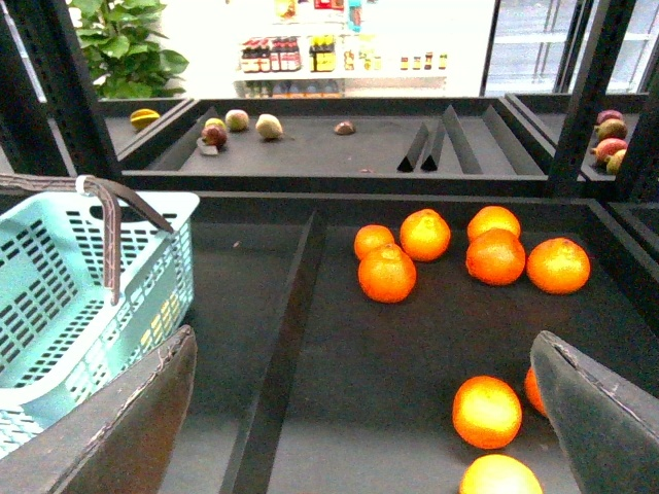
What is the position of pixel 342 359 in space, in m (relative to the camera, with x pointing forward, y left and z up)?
(0.617, -0.019, -0.162)

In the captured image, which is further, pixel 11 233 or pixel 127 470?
pixel 11 233

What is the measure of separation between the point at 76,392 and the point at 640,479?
1.428 ft

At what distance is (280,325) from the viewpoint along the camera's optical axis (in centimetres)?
57.4

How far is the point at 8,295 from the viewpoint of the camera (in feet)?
2.00

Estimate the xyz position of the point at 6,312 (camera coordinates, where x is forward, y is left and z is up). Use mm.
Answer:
(612, 487, -91)

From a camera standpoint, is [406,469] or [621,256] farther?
[621,256]

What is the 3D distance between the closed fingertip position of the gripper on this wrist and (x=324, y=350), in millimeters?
548

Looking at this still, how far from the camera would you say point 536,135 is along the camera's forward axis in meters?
1.13

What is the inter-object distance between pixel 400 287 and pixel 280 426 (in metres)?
0.28

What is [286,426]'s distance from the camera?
533mm

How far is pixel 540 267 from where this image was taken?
27.00 inches

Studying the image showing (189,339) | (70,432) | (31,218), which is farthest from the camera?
(31,218)

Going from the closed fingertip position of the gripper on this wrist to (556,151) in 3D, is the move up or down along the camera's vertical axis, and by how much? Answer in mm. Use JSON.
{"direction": "up", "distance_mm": 235}

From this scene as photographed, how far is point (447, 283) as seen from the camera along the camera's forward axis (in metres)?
0.75

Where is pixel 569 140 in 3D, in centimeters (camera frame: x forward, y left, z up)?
(82.6, -48.8, 22.7)

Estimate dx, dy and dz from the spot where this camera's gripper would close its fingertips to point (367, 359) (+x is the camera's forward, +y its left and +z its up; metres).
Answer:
(0.515, -0.048, -0.139)

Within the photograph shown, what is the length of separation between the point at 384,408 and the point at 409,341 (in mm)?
126

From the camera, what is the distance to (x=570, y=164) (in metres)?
0.85

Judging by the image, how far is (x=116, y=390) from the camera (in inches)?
2.93

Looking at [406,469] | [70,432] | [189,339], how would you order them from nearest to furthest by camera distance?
[70,432], [189,339], [406,469]

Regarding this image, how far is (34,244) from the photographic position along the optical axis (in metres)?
0.65

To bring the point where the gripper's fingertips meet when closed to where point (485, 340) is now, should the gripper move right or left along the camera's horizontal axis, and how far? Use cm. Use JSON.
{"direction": "right", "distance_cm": 23.2}

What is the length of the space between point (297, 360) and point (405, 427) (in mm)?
185

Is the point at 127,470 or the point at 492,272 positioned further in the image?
the point at 492,272

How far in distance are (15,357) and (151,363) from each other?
2.333 feet

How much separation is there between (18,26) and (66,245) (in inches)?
16.85
